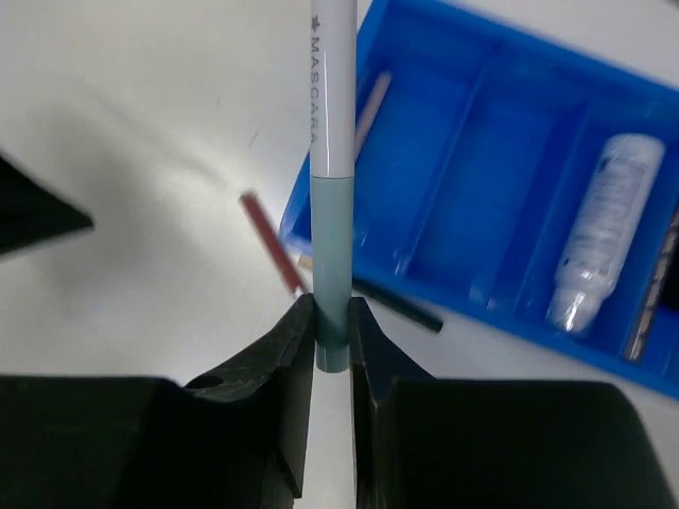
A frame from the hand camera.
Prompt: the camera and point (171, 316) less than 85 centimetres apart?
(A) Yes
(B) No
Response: (A) Yes

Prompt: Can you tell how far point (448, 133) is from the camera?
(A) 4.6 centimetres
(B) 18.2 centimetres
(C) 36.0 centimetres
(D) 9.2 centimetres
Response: (C) 36.0 centimetres

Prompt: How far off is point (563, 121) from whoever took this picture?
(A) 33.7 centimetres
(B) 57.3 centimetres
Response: (A) 33.7 centimetres

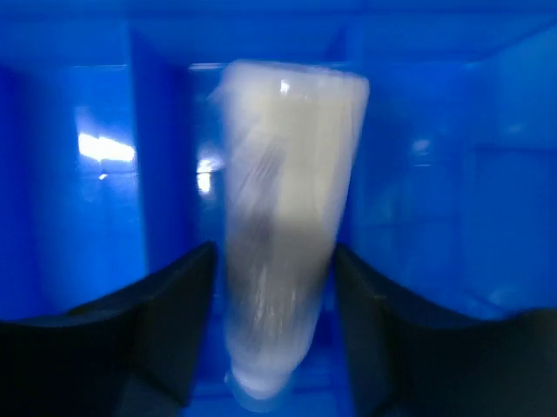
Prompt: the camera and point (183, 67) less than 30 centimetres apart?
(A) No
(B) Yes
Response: (B) Yes

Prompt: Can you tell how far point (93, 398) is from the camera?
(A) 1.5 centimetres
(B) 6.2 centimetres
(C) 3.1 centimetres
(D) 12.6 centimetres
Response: (B) 6.2 centimetres

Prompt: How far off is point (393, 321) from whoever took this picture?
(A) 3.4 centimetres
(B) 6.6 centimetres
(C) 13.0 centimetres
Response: (B) 6.6 centimetres

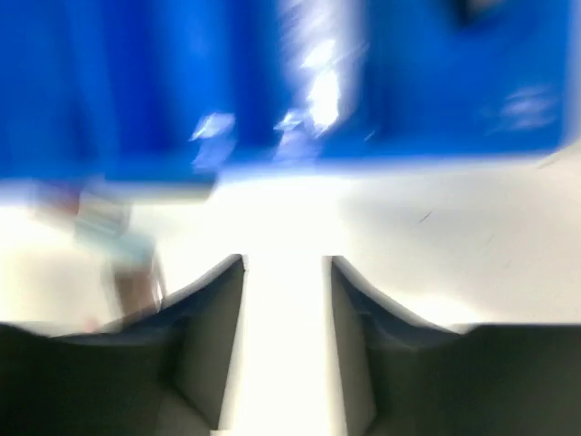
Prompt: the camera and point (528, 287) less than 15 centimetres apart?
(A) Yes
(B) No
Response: (B) No

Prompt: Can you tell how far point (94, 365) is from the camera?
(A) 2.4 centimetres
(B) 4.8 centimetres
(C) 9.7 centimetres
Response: (B) 4.8 centimetres

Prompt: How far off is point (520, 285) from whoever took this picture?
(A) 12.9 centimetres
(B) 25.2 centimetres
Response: (B) 25.2 centimetres

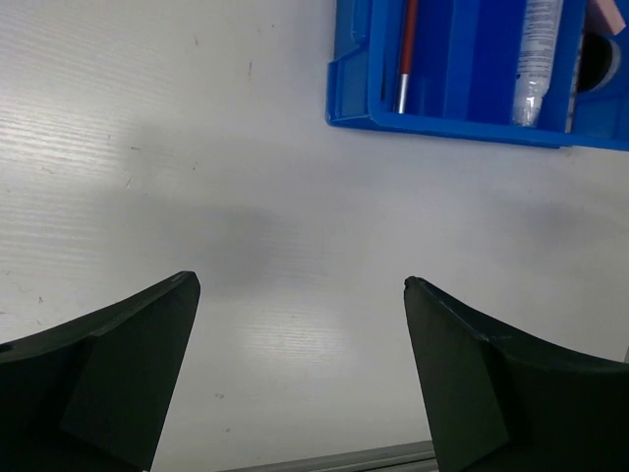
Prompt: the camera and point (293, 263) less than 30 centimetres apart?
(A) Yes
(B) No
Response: (B) No

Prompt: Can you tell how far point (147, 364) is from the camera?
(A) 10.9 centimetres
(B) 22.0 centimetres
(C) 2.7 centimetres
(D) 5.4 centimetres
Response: (A) 10.9 centimetres

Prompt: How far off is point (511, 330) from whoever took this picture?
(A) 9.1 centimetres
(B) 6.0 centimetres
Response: (A) 9.1 centimetres

